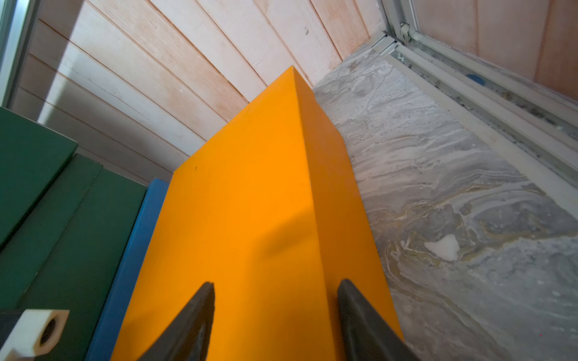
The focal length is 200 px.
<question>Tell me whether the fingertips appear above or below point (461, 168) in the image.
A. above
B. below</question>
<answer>B. below</answer>
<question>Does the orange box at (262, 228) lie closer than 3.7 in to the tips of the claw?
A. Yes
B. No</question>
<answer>A. Yes</answer>
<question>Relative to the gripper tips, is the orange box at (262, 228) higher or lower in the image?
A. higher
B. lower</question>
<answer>A. higher</answer>
